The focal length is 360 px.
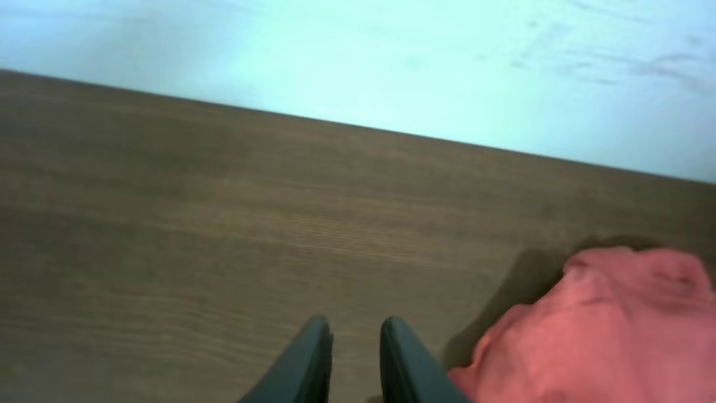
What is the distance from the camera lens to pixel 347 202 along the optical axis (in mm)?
361

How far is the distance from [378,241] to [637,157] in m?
0.307

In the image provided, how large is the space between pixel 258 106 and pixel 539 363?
36.2cm

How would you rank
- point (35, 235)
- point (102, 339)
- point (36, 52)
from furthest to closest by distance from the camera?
point (36, 52), point (35, 235), point (102, 339)

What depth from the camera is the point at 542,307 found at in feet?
1.017

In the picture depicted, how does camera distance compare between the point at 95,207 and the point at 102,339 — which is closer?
the point at 102,339

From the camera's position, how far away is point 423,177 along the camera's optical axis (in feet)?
1.256

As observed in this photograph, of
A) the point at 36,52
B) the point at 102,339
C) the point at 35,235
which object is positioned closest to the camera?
the point at 102,339

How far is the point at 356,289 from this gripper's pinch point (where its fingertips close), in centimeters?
23.5

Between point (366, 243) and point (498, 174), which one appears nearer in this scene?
point (366, 243)

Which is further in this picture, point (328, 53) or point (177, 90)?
point (177, 90)

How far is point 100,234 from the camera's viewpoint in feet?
1.056

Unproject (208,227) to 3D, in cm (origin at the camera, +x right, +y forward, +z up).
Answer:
(-13.5, 33.5, -2.5)

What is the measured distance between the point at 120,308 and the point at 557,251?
1.330 ft

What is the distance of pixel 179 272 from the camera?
12.41 inches

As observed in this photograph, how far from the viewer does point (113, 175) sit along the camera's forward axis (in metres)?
0.347

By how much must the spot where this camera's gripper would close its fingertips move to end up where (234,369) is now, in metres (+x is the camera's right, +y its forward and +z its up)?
(-0.096, 0.192, -0.100)

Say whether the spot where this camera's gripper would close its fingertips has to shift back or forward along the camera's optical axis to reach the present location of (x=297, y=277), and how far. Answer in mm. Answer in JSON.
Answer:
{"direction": "forward", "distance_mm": 229}

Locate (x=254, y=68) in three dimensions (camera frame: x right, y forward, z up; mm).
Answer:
(-96, 348, 126)

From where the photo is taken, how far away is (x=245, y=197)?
35.2 centimetres

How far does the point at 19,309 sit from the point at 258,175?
0.722 feet

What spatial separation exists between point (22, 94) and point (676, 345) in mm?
679

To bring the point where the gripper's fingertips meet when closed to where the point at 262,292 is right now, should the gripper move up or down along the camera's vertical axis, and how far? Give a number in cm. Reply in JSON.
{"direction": "down", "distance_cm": 4.5}

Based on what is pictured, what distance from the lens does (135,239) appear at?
12.73 inches

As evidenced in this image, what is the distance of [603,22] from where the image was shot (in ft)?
0.887

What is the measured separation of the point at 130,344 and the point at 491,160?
385 mm

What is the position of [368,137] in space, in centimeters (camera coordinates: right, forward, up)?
(1.5, 39.7, 6.9)
